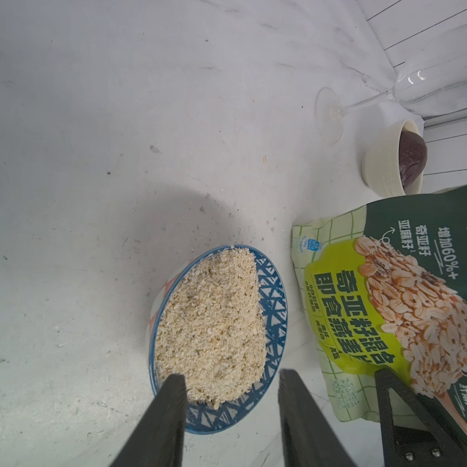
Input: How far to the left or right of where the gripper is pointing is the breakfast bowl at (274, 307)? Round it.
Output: Right: 5 cm
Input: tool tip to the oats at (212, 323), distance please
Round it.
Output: 7 cm
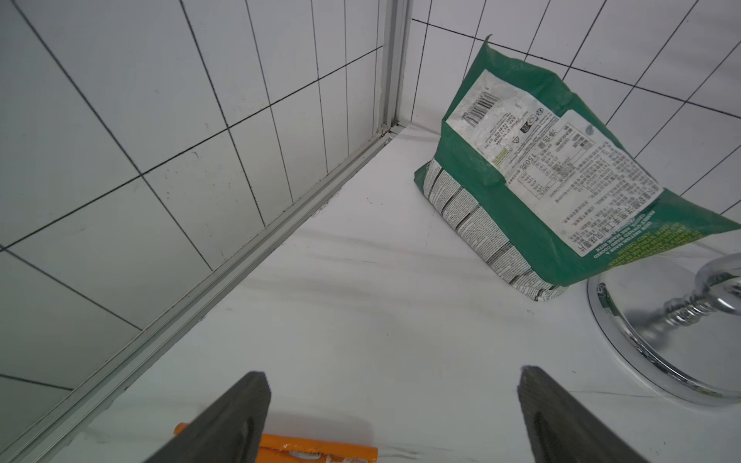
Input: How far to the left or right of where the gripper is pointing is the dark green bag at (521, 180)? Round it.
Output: Right: 14 cm
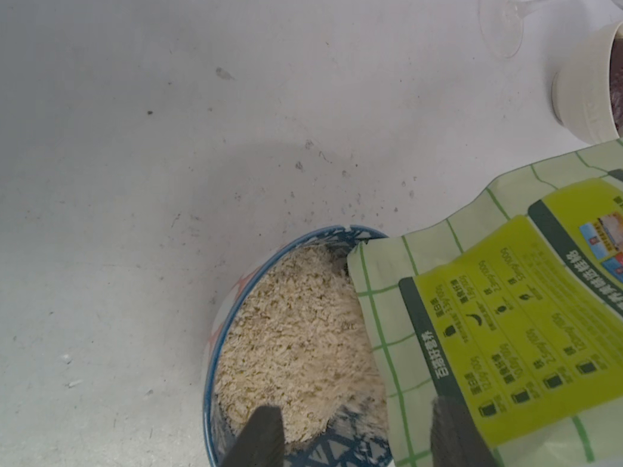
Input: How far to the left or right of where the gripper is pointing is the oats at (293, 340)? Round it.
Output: Left: 2 cm
